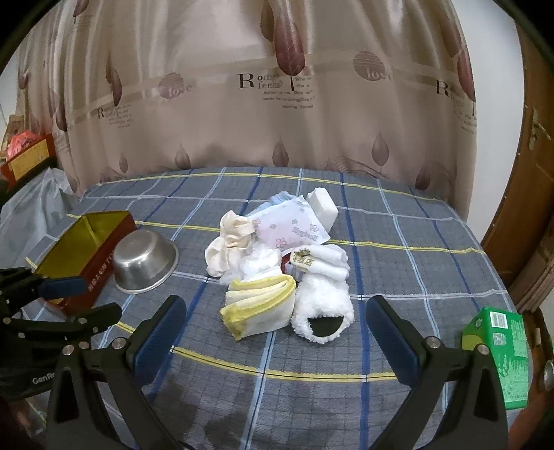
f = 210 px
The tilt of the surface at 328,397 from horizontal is 0°.
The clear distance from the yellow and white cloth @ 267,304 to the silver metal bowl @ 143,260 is 137 mm.
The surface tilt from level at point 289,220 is 21°.
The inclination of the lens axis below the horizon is 36°.
